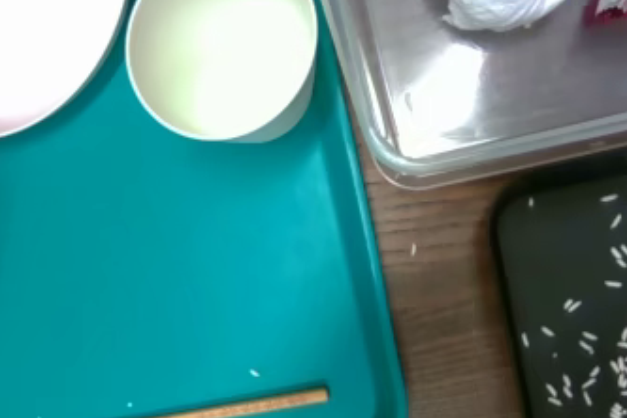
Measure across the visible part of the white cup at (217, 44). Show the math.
Physical span ≈ 7.5 cm
Opposite edges: (127, 44), (315, 44)
Span in pixels = 315 − 127 = 188 px
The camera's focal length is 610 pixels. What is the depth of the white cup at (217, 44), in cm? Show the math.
Distance from the camera = focal length × physical span ÷ span in pixels = 610 × 7.5 ÷ 188 = 24.3 cm
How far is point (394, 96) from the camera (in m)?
0.300
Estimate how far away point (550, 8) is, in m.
0.259
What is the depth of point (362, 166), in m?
0.308
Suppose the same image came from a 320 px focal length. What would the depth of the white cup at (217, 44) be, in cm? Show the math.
Distance from the camera = focal length × physical span ÷ span in pixels = 320 × 7.5 ÷ 188 = 12.8 cm
